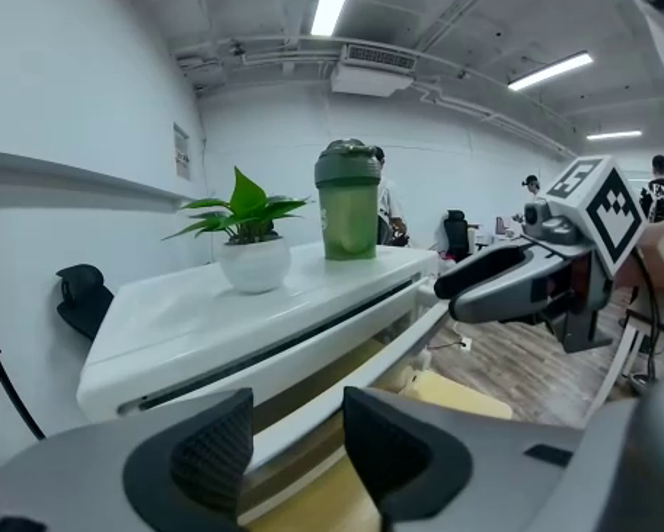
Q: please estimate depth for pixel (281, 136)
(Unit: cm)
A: 273.8 cm.
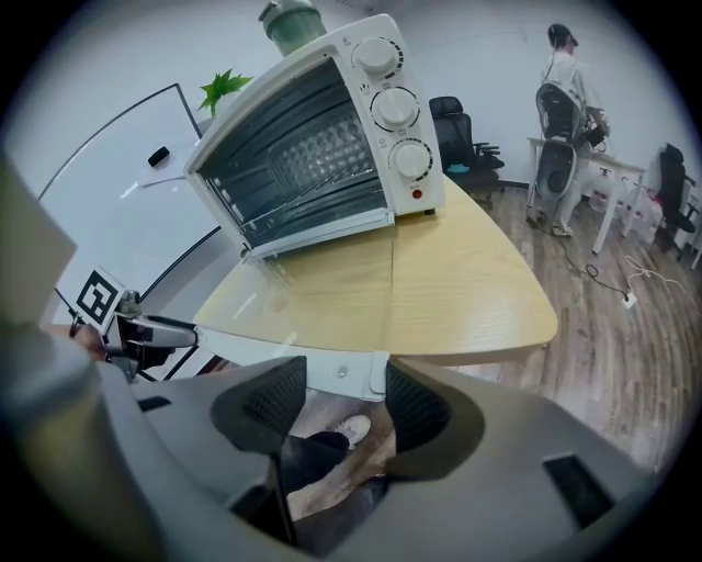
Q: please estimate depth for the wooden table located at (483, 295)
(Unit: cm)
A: 11.9 cm.
